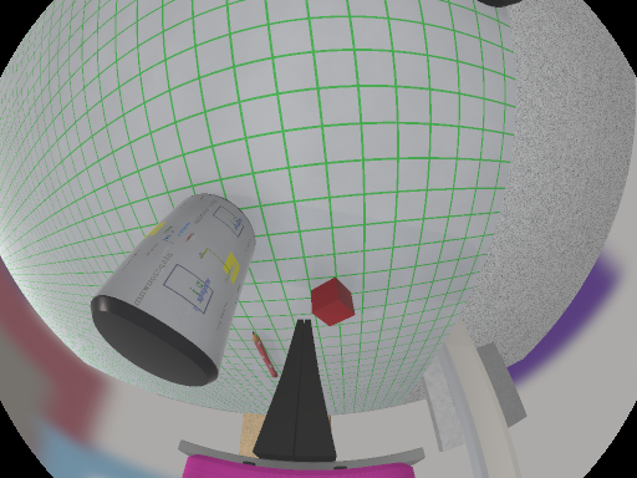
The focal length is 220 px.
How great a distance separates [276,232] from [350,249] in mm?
60

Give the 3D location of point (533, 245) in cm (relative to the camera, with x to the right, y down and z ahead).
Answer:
(178.1, 5.7, 123.0)

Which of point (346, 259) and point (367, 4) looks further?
point (346, 259)

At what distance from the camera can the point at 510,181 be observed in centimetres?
94.9

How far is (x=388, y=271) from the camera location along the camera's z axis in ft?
0.63

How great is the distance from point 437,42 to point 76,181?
1.103ft

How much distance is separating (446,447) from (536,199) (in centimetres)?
204.1

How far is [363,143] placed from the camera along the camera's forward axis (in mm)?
132

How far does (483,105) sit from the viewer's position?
11.1cm

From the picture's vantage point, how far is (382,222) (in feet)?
0.54

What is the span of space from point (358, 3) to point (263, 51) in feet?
0.23

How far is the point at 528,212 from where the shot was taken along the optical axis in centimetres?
106.2

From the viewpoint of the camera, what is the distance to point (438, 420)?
125.4cm

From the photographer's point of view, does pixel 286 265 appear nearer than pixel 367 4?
No

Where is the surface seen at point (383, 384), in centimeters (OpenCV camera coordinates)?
(12.7, 28.3, 35.7)

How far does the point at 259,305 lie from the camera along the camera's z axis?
8.34 inches

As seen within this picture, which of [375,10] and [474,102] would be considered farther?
[474,102]
